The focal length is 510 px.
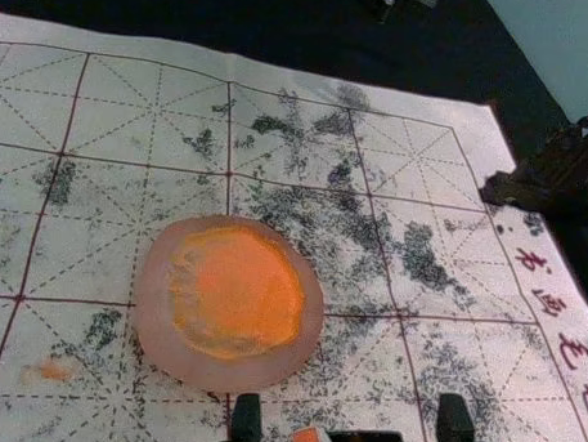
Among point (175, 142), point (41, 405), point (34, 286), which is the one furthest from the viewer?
point (175, 142)

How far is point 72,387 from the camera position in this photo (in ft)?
0.731

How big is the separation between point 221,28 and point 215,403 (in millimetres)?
325

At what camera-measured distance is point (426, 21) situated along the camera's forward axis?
0.571 meters

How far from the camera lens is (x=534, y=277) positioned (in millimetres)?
343

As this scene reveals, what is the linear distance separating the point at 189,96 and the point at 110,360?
0.207 m

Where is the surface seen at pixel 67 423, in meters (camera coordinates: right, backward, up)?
(-0.095, -0.213, -0.085)

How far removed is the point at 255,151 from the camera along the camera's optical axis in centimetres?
35.4

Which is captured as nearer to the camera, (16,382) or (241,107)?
(16,382)

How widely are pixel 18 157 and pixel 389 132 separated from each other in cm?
26.2

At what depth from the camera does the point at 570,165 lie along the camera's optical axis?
14.08 inches

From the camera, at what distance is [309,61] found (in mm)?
448

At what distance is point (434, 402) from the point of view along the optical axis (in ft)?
0.851

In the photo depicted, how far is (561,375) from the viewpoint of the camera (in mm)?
290

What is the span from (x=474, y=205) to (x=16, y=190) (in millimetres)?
303

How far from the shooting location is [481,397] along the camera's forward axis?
0.881 ft

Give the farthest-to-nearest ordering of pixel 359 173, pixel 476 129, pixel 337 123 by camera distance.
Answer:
pixel 476 129 → pixel 337 123 → pixel 359 173

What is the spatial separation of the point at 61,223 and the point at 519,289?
0.937ft

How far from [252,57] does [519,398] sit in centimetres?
32.4

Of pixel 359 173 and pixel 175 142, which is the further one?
pixel 359 173

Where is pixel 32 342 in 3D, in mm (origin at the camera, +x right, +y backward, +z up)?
(-117, -232, -55)

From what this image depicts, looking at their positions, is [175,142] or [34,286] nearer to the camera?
[34,286]

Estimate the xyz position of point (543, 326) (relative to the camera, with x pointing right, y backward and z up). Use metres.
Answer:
(0.161, -0.313, -0.068)
